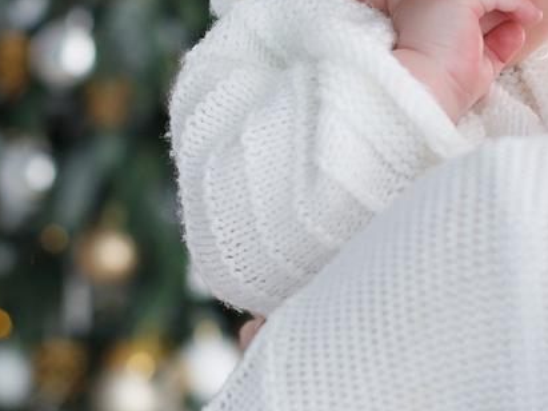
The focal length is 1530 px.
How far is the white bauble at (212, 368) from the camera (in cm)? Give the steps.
Edge pixels: (232, 339), (191, 398)
Actual size: about 11.2 cm
Size in pixels = sqrt((232 - 191)^2 + (398 - 339)^2) = 72 px
Distance from the camera = focal length * actual size / size in pixels = 1530 * 11.2 / 72 = 238.0 cm
